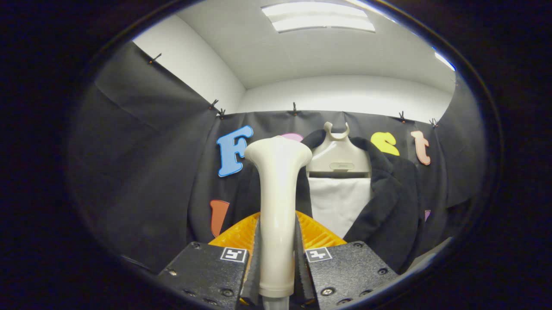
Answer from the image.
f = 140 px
Which of these is closer to the viewer: the steamer handle near 277,206 or the spot at pixel 193,161? steamer handle near 277,206
Which lies at the greater depth: the dark coat near 388,202 or the spot at pixel 215,132? spot at pixel 215,132
Work out which of the spot at pixel 180,97 and the spot at pixel 265,65 is closer to the camera. spot at pixel 180,97
Does the camera see the spot at pixel 328,185 at a greater distance than the spot at pixel 310,86? Return a boolean. false
The spot at pixel 310,86 is how far from the steamer handle near 277,206? Measure in mm. Leave out the unit. 1625
Is the spot at pixel 229,108 less than 800 mm away from where the picture was taken? Return a boolean. false
How far would I have to move to get from the dark coat near 388,202 to the spot at pixel 229,108 in a straight line? Measure in mm. Leave out the unit. 1773
